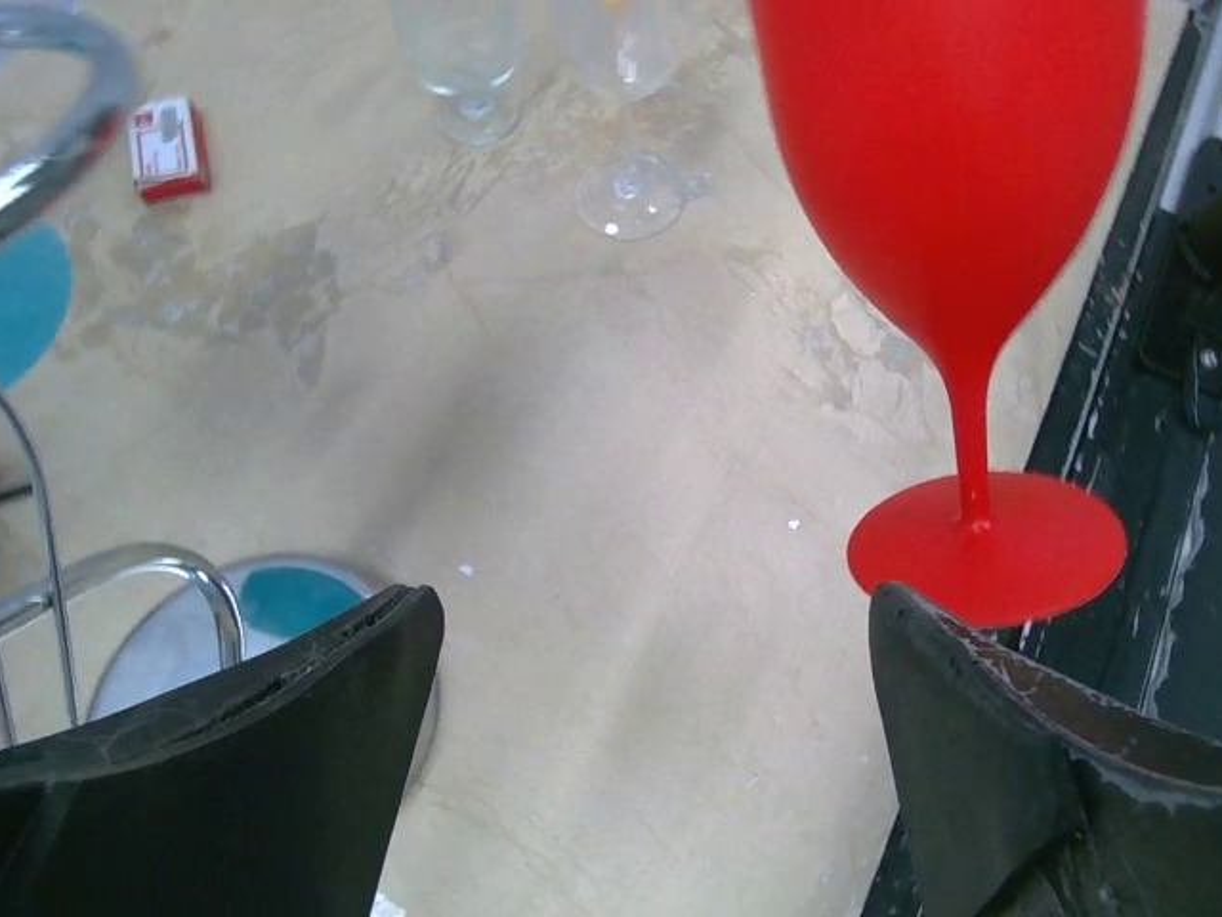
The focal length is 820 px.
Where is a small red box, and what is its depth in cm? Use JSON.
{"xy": [167, 125], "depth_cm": 50.2}
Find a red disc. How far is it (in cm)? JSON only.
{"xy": [1016, 572], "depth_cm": 21.0}
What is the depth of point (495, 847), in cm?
35.0
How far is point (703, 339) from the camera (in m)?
0.466
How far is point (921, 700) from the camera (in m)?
0.115
